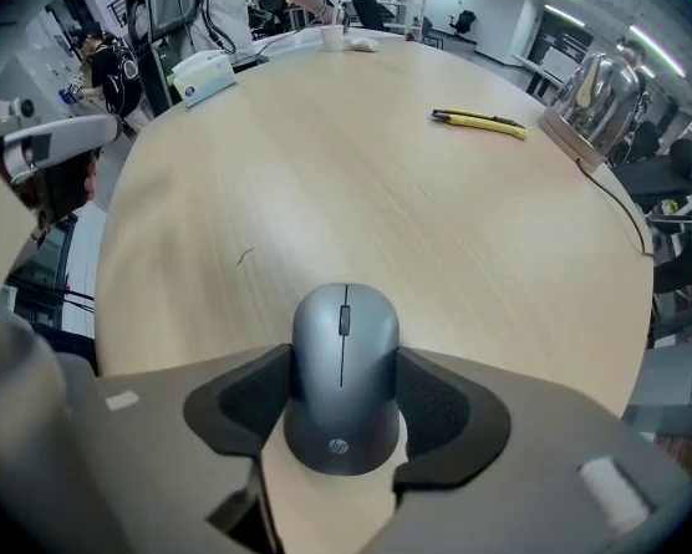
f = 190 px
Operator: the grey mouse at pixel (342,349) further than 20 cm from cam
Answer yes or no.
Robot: no
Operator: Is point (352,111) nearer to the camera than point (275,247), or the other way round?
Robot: point (275,247)
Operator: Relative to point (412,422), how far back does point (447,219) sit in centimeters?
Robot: 6.5 cm
